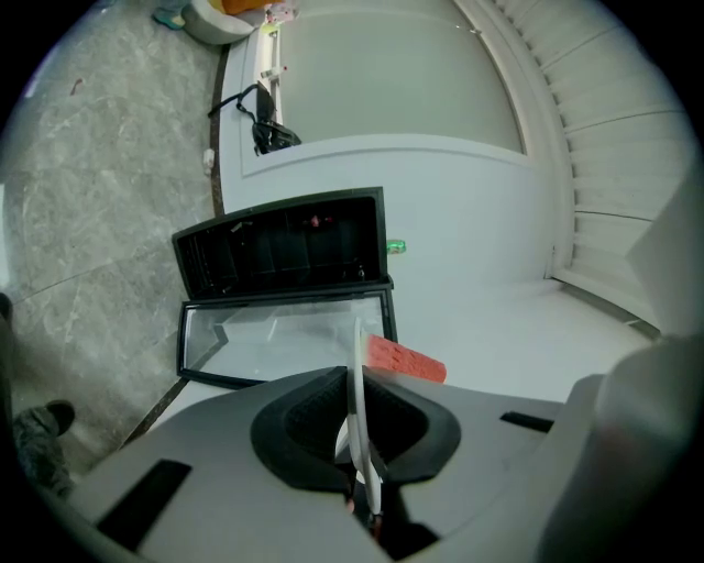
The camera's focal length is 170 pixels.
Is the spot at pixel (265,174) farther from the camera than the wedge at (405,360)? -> yep
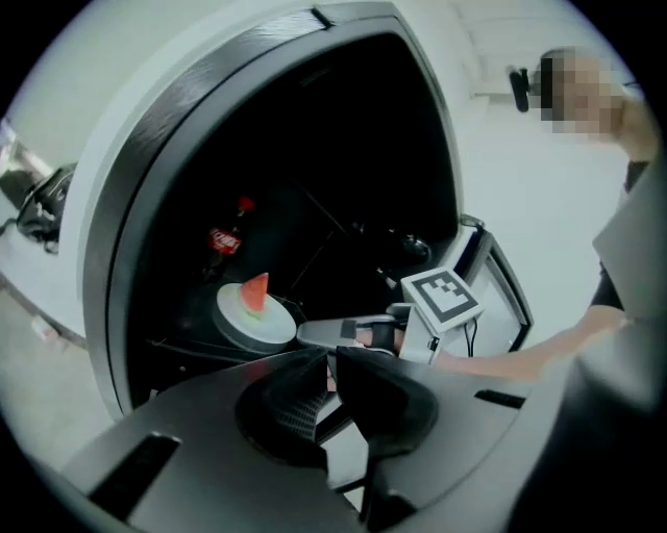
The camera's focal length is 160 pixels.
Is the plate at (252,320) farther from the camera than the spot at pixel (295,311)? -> nope
